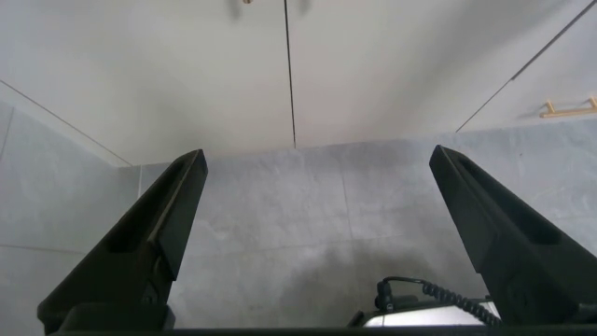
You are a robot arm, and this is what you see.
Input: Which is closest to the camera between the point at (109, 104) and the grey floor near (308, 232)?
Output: Should be the point at (109, 104).
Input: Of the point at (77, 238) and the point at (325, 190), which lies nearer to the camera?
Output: Pretty sure it's the point at (77, 238).
